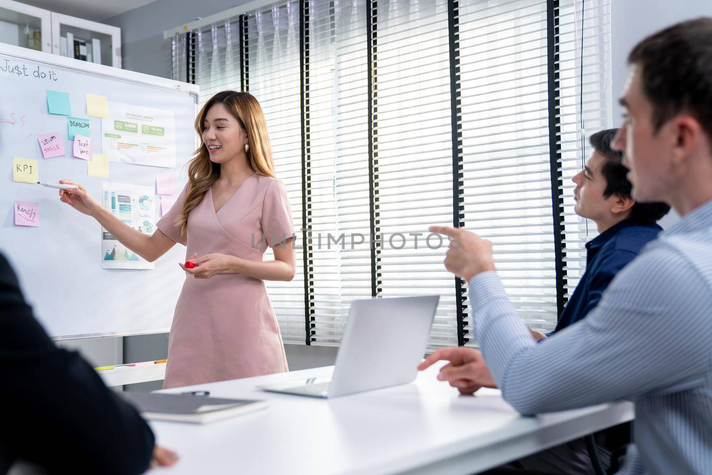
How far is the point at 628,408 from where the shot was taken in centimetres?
119

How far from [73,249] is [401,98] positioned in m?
1.62

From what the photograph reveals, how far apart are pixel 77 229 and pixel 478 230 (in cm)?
169

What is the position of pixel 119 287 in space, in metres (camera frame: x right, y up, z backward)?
(-1.03, -0.22, -2.74)

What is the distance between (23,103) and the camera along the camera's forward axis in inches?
96.1

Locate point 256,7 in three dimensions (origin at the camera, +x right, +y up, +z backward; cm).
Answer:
(-57, 130, -358)

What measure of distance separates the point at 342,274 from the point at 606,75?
5.03 ft

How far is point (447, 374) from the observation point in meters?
1.25

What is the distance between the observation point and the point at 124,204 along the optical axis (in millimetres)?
2769

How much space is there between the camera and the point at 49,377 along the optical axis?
0.53 meters

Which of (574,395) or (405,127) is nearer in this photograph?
(574,395)

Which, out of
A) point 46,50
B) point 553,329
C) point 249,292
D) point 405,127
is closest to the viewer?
point 249,292

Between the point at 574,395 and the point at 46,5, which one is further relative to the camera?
the point at 46,5

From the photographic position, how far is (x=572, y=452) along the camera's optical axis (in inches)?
54.9

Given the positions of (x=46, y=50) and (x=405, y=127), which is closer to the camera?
(x=405, y=127)

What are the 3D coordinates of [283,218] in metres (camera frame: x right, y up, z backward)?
(-0.25, 0.07, -2.17)

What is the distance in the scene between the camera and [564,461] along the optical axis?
1.39 metres

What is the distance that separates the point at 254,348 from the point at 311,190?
55.7 inches

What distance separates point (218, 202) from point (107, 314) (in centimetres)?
86

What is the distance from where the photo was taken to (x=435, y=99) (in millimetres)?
2932

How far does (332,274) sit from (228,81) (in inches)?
54.9

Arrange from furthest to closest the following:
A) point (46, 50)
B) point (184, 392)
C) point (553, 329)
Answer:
point (46, 50) → point (553, 329) → point (184, 392)

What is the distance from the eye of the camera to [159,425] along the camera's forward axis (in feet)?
3.22
